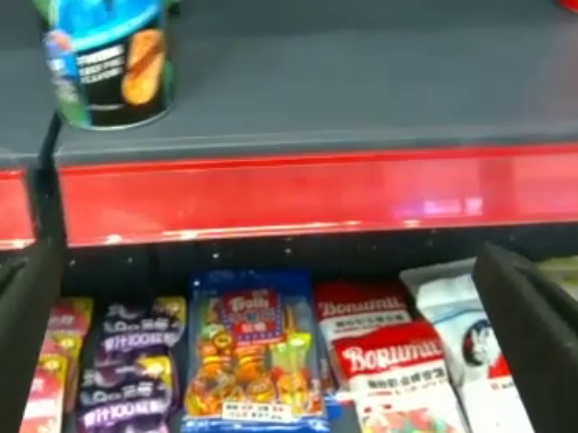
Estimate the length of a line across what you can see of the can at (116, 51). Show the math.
True size ≈ 6.1 cm
Edge pixels: (48, 59), (169, 46)
Size in pixels = sqrt((169 - 48)^2 + (59 - 46)^2) = 122 px
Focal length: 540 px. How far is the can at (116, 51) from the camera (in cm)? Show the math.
Depth = focal length * true size / size in pixels = 540 * 6.1 / 122 = 27.0 cm
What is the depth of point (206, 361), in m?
0.635
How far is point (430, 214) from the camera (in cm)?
28.2
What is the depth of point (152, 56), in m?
0.272
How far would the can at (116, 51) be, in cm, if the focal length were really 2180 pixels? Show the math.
Depth = focal length * true size / size in pixels = 2180 * 6.1 / 122 = 109.0 cm
